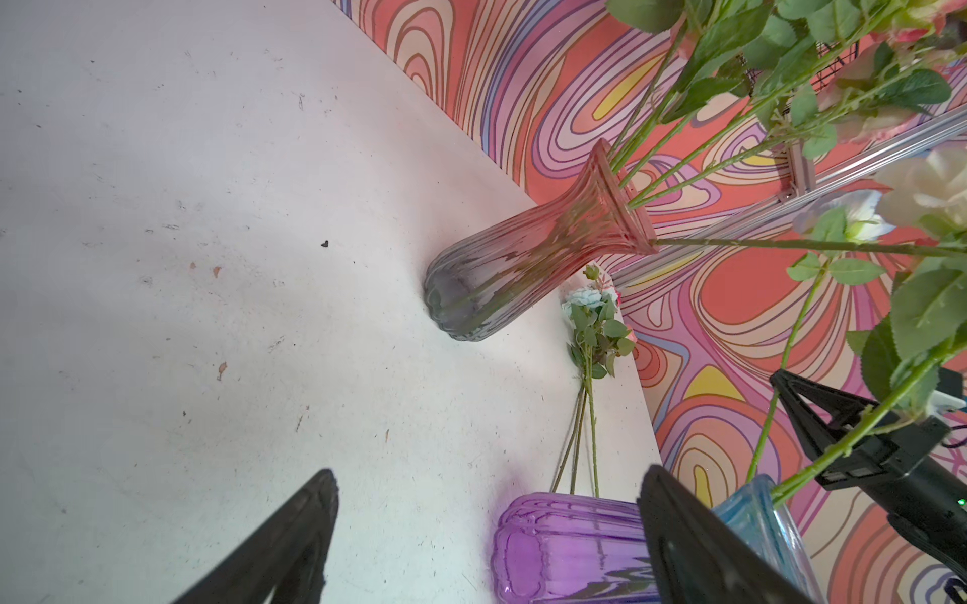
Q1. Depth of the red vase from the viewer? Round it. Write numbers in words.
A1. Thirty-two centimetres

